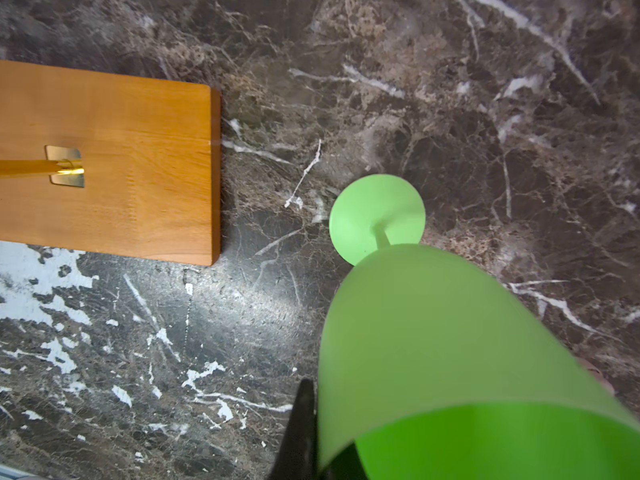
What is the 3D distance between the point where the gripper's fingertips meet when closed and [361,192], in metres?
0.15

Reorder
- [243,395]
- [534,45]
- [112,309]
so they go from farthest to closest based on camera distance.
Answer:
[243,395], [112,309], [534,45]

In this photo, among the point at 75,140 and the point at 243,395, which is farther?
the point at 243,395

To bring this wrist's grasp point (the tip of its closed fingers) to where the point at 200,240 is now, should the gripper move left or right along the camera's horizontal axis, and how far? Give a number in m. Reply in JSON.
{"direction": "left", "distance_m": 0.088}

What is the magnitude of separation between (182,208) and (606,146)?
12.32 inches

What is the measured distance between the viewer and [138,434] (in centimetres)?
28.9

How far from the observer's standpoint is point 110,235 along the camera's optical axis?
203 mm

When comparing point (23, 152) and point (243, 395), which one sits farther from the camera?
point (243, 395)

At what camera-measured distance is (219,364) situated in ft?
0.86

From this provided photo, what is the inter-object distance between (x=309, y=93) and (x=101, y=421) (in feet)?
1.23

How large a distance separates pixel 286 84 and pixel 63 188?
0.584ft

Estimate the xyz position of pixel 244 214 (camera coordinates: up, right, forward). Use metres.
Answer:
(0.019, -0.062, 0.218)

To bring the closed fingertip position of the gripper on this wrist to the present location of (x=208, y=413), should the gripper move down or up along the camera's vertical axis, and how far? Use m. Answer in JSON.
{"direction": "down", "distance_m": 0.120}

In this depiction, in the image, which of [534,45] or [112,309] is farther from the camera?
[112,309]

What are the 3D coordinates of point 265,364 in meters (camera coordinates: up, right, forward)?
(-0.113, -0.053, 0.259)

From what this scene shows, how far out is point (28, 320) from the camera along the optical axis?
0.25 meters

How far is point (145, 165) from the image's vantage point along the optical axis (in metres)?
0.19

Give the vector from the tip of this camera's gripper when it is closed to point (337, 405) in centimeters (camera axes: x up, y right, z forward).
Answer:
(1.6, 0.7, -3.3)

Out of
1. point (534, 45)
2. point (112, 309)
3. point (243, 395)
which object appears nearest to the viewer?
point (534, 45)

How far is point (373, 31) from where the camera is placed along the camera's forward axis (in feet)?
0.59

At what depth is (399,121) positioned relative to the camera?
0.20m

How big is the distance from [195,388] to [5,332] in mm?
190

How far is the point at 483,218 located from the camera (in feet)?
0.71

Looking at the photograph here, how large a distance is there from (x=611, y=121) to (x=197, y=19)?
29.6cm

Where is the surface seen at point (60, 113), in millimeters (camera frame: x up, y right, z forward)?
(80, -176, 179)

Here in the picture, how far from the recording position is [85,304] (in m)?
0.24

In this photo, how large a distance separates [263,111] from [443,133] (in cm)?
13.2
